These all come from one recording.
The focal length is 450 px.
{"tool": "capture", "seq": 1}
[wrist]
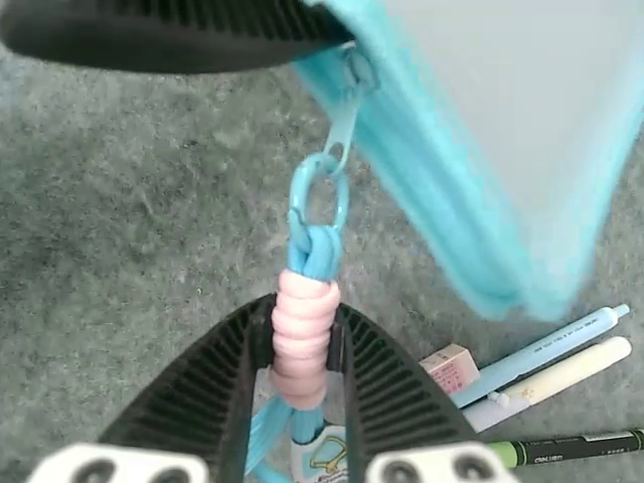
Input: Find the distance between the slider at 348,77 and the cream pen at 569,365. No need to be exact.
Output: 191 mm.
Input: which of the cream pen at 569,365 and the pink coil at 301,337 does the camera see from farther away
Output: The cream pen.
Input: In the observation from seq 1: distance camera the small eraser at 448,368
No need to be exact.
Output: 209 mm.
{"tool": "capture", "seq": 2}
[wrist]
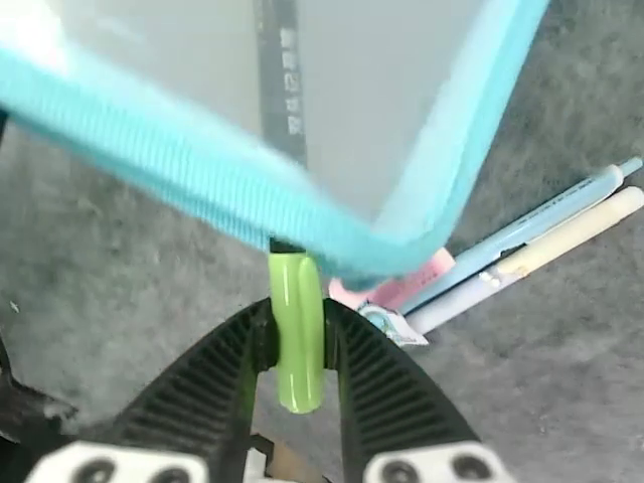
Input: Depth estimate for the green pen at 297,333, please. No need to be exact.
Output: 122 mm.
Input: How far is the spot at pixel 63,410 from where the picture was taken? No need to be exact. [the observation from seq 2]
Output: 260 mm.
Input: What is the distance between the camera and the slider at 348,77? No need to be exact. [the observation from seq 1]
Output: 124 mm.
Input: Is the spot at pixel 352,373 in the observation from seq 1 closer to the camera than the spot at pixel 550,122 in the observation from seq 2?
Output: Yes.
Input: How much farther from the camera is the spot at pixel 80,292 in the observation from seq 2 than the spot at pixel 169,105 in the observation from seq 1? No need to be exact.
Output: 34 mm.
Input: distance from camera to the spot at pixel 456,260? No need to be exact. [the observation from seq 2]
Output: 221 mm.
